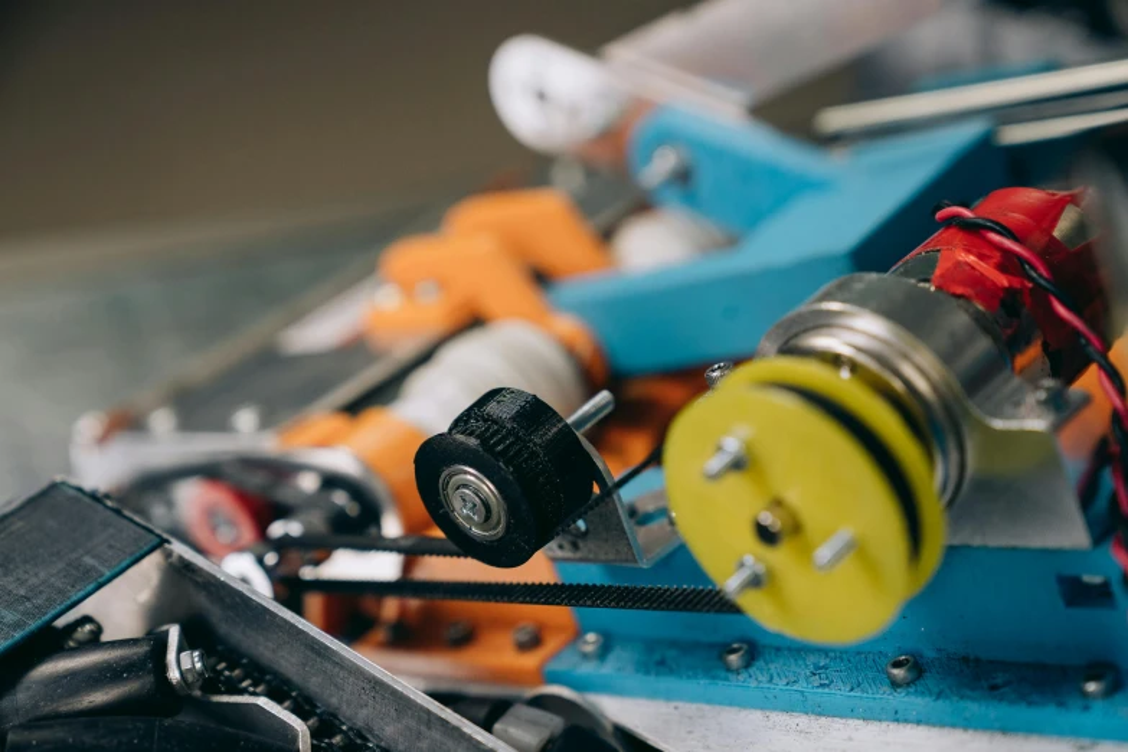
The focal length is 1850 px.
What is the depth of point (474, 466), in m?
0.346
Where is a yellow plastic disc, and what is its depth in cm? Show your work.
Position in the image: (806, 496)
Opposite edges: (716, 389), (898, 611)
Apparent size = sqrt((898 - 716)^2 + (611 - 389)^2) = 287 px
True size ≈ 4.8 cm
Distance = focal length * true size / apparent size = 1850 * 4.8 / 287 = 30.9 cm
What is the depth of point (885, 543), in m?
0.307
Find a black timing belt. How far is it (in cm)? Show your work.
Position in the image: (493, 588)
Opposite edges: (277, 545), (739, 610)
Apparent size = sqrt((739 - 277)^2 + (610 - 545)^2) = 467 px
True size ≈ 9.7 cm
Distance = focal length * true size / apparent size = 1850 * 9.7 / 467 = 38.4 cm
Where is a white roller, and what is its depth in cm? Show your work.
Position in the image: (490, 372)
Opposite edges: (391, 405), (572, 357)
Apparent size = sqrt((572 - 391)^2 + (405 - 357)^2) = 187 px
True size ≈ 4.9 cm
Distance = focal length * true size / apparent size = 1850 * 4.9 / 187 = 48.5 cm
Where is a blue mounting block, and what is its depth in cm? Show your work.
Position in the image: (774, 231)
Opposite edges: (579, 317), (990, 131)
Apparent size = sqrt((990 - 579)^2 + (317 - 131)^2) = 451 px
True size ≈ 12.0 cm
Distance = focal length * true size / apparent size = 1850 * 12.0 / 451 = 49.2 cm
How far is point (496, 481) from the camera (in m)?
0.345
